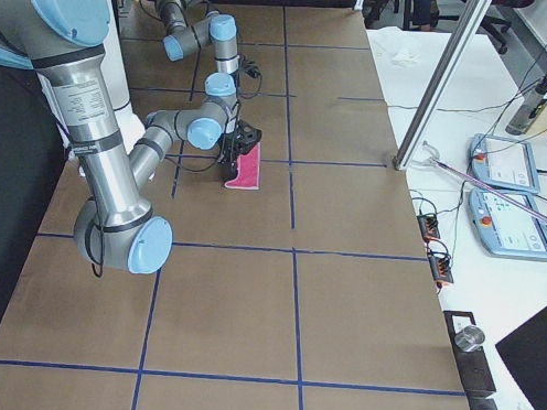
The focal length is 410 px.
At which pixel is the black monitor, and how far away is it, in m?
(536, 355), 0.890 m
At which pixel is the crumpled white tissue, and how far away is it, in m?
(403, 58), 2.038 m
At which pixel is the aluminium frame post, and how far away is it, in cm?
(468, 17), 102.0 cm
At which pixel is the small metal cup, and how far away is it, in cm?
(469, 338), 107.9 cm
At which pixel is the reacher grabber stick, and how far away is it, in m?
(435, 160), 1.595 m
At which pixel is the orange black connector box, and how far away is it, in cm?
(428, 224), 137.4 cm
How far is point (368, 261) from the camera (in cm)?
121.6
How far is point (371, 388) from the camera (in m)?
0.997
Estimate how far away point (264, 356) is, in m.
1.046
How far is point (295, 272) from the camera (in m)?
1.191
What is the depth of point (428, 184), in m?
1.545
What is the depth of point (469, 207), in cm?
145.3
